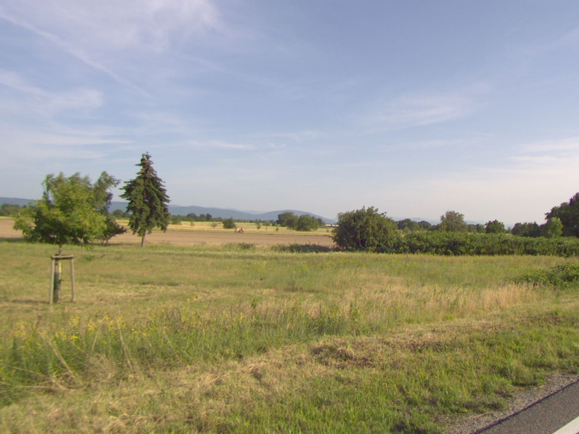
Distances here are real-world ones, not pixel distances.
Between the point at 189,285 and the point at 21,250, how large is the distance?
20.2 m

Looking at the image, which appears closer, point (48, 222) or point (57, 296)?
point (48, 222)

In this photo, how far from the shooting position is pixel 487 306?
1158cm

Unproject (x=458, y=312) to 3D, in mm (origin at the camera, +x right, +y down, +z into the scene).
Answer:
(4138, 2255, 10779)

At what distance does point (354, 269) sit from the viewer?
22.2m

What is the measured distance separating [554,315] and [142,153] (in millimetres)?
46549

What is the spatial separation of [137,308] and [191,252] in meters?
23.2

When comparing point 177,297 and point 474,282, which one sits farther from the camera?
point 474,282

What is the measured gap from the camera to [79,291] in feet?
54.6

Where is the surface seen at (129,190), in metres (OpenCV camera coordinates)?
(-16.39, -2.62, 47.98)

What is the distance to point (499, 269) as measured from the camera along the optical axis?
2133 centimetres

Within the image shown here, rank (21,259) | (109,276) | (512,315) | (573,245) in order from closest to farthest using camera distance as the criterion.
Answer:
1. (512,315)
2. (109,276)
3. (21,259)
4. (573,245)

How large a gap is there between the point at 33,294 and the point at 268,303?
346 inches

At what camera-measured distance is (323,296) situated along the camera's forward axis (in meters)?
15.3

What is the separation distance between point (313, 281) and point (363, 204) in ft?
77.8

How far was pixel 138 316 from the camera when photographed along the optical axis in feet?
39.3

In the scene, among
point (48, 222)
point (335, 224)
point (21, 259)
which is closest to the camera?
point (48, 222)

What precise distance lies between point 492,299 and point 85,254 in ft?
90.4

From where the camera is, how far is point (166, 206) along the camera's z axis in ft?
162

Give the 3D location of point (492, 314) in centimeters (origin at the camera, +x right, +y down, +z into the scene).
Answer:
(449, 208, 967)

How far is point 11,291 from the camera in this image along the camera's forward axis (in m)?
16.3

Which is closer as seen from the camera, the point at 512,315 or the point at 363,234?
the point at 512,315

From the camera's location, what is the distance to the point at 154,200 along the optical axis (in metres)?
48.4
